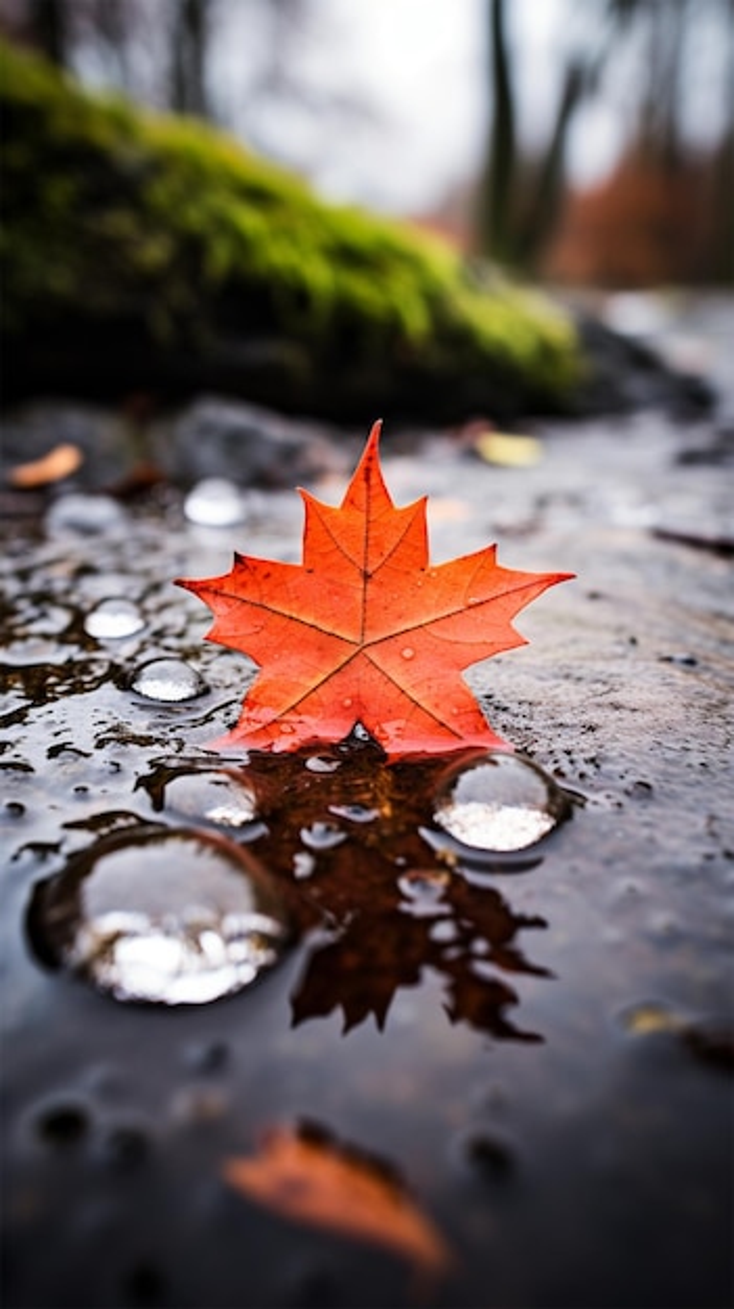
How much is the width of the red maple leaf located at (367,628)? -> Approx. 7.3 cm.
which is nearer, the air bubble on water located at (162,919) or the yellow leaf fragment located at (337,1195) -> The yellow leaf fragment.
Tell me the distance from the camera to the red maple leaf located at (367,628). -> Approx. 19.7 cm.
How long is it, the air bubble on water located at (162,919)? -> Approx. 3.7 cm.
